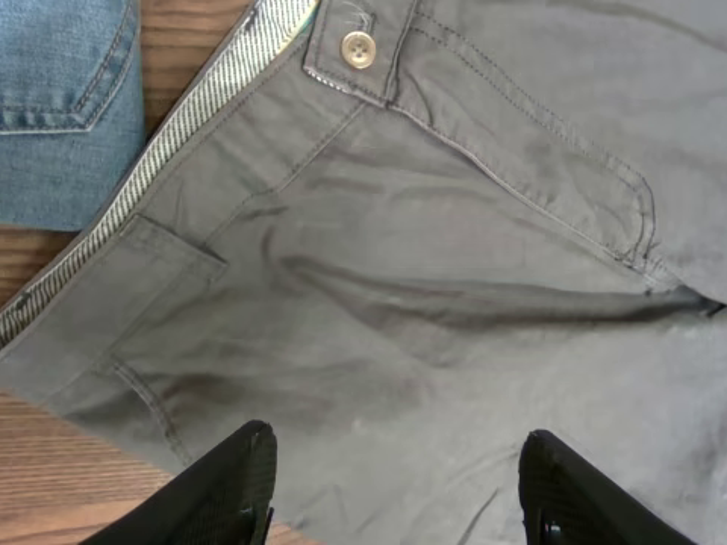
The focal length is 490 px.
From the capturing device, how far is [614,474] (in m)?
0.337

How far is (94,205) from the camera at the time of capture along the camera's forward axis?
20.2cm

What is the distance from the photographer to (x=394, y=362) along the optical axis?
27.6 cm

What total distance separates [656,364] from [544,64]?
20.9 cm

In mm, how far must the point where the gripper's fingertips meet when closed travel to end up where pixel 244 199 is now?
167

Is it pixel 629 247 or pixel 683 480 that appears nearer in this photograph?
pixel 629 247

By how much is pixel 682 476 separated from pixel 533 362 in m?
0.179

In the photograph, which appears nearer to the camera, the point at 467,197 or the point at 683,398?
the point at 467,197

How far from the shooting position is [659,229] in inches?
10.96

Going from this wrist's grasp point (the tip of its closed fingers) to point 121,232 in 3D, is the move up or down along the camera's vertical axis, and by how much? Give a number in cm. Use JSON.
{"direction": "up", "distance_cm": 5.1}

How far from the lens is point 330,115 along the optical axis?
0.749 ft

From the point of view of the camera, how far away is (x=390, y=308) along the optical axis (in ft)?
0.869

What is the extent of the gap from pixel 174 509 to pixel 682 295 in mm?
326

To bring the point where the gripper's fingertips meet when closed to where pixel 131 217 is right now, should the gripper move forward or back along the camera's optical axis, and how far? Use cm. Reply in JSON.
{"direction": "forward", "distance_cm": 11.7}

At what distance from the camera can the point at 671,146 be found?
0.262m

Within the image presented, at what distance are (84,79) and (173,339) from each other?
0.402 feet

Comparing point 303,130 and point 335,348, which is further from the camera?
point 335,348

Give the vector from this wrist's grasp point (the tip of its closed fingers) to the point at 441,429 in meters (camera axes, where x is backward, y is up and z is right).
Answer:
(-0.202, -0.062, 0.041)

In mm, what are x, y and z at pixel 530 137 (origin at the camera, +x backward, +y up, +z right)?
(-247, 70, 86)

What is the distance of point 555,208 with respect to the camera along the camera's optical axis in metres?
0.262

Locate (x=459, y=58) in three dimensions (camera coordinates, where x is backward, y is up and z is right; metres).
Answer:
(-0.229, 0.101, 0.046)

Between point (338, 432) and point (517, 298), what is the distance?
0.128 metres

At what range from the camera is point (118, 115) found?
194 mm

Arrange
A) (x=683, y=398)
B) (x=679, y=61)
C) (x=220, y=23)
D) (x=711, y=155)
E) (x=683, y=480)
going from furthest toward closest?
(x=683, y=480), (x=683, y=398), (x=711, y=155), (x=679, y=61), (x=220, y=23)

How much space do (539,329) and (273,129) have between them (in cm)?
18.6

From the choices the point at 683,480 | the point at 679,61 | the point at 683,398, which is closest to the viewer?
the point at 679,61

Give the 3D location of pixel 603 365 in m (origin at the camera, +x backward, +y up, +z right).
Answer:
(-0.304, -0.060, 0.154)
